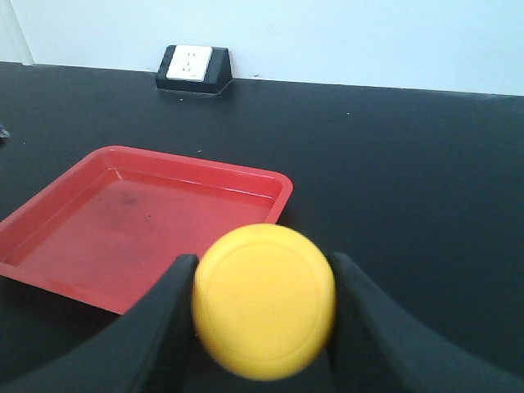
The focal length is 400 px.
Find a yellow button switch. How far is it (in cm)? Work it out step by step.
Position in the image: (264, 290)
Opposite edges: (192, 301), (334, 301)
Size in the image = 334 − 192 = 142 px
True size ≈ 3.5 cm
Distance from the camera = focal length × true size ÷ size in the image = 400 × 3.5 ÷ 142 = 9.9 cm
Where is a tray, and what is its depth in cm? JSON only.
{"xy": [99, 235], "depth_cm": 52.3}
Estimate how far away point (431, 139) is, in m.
0.67
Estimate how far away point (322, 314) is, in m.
0.10
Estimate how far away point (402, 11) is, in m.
0.74
